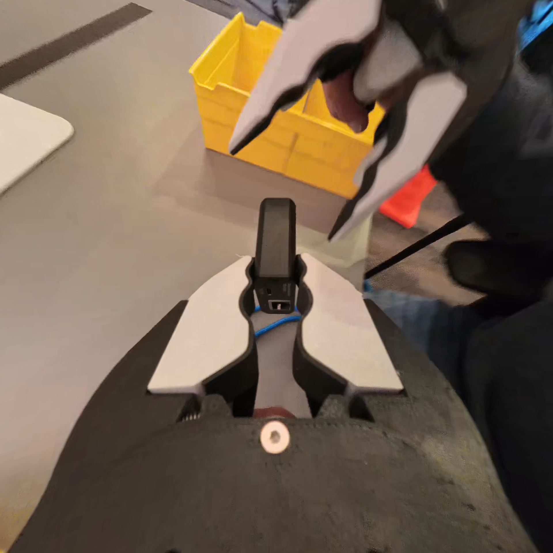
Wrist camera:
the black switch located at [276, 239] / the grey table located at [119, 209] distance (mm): 269
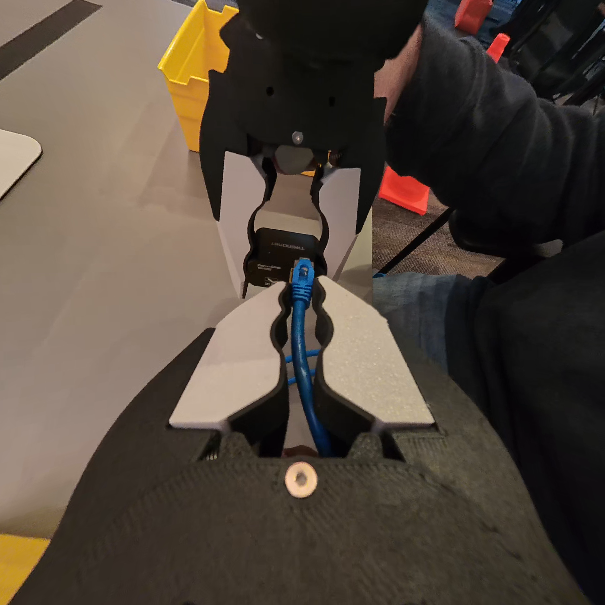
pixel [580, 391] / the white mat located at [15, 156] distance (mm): 644
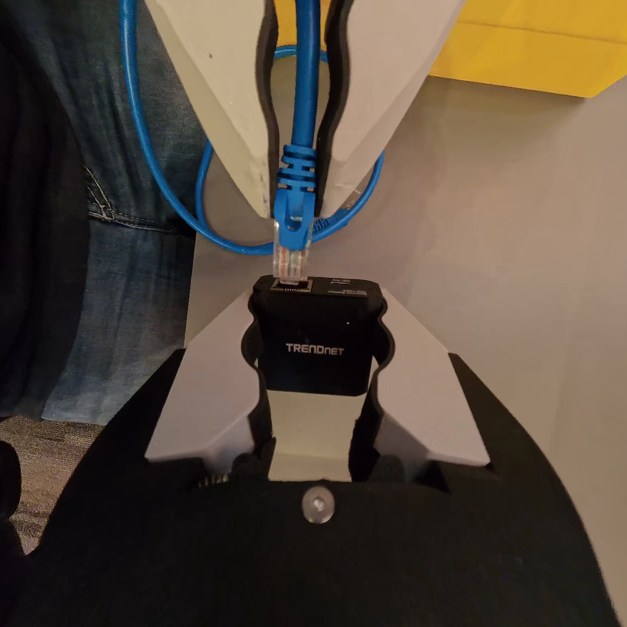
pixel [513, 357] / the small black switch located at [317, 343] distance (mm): 207
